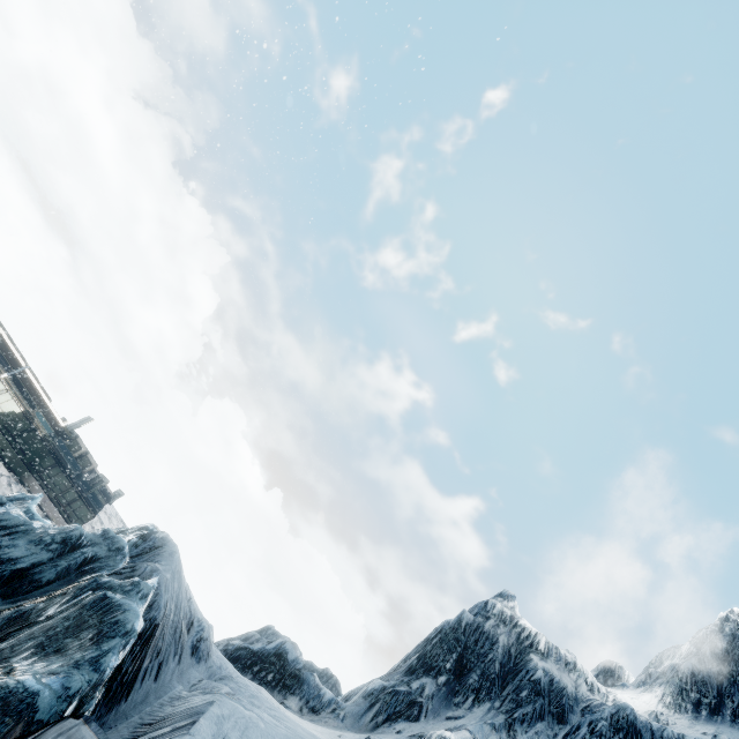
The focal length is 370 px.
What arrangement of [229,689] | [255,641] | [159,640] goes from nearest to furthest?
[159,640] < [229,689] < [255,641]

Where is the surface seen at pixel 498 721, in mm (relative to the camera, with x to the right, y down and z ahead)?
(5635, 15389, 16172)

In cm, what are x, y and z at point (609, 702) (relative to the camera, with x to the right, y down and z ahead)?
(1227, 1706, 1892)

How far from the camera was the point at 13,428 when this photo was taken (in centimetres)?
2994

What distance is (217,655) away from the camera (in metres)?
11.6

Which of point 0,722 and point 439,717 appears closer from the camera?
point 0,722

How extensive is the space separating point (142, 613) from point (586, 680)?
79.3 ft

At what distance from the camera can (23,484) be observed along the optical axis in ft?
99.8

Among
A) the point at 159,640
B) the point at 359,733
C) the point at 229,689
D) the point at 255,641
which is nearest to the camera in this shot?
the point at 159,640

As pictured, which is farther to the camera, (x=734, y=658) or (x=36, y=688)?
(x=734, y=658)

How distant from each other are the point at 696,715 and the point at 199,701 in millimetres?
24479

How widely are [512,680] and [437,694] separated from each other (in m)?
4.04

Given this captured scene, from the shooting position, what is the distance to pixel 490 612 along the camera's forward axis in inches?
887

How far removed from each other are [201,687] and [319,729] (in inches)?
312

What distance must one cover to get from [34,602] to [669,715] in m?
27.3

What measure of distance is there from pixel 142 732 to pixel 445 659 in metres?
17.3

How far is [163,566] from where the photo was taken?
8750mm

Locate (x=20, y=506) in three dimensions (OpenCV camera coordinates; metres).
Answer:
(-9.71, 3.80, 10.27)

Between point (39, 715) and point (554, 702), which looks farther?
point (554, 702)

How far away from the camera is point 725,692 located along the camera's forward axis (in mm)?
19391

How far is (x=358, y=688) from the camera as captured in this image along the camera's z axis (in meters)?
19.1

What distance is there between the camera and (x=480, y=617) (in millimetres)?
22188

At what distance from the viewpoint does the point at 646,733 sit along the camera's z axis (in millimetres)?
15242
